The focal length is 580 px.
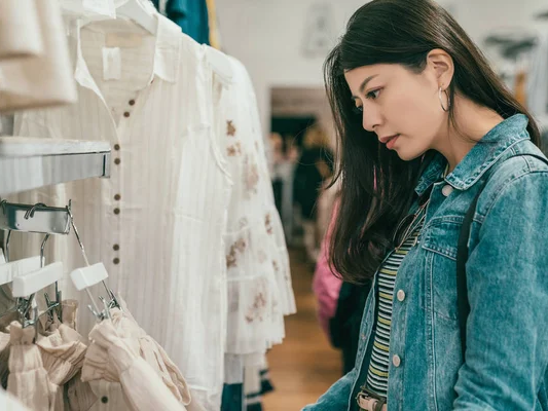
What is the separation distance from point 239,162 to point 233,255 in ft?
0.96

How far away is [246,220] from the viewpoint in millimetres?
1850

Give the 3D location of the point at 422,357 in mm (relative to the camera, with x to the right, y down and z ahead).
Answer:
(265, 271, 1043)

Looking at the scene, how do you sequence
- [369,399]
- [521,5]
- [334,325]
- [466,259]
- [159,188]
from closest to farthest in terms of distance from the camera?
1. [466,259]
2. [369,399]
3. [159,188]
4. [334,325]
5. [521,5]

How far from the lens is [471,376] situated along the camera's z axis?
935 mm

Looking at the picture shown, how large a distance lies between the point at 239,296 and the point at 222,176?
1.50 feet

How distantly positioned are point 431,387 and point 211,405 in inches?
25.2

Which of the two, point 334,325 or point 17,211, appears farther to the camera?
point 334,325

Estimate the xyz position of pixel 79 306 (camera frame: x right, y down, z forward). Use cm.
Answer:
(-49, 25, 144)

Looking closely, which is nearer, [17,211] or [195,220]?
[17,211]

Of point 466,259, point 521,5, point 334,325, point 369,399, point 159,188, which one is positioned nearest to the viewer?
point 466,259

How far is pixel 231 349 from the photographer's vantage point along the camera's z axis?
5.93ft

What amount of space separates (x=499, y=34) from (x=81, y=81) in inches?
179

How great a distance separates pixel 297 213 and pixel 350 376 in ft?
23.4

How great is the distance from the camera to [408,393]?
106 cm

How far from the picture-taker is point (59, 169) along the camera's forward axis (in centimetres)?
76

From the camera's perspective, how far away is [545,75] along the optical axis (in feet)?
13.0

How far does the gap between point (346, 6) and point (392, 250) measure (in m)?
5.72

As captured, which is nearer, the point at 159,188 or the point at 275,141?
the point at 159,188

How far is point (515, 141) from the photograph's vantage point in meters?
1.02

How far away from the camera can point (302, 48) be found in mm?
6595

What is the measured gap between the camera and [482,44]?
20.5 ft

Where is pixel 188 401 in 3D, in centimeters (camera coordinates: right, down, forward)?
(-16, 38, 111)
